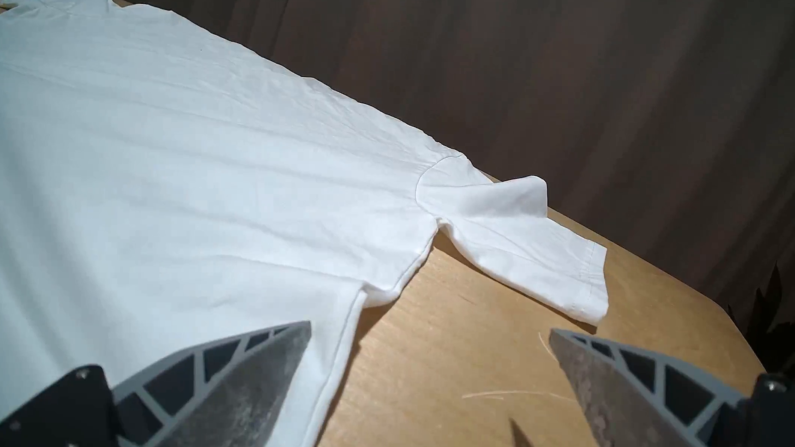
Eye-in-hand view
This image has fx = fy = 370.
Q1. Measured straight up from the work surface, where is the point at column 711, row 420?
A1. 3.0 in

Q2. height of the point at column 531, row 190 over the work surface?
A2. 0.9 in

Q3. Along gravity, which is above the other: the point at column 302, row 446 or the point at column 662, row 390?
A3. The point at column 662, row 390

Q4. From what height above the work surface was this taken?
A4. 4.3 in

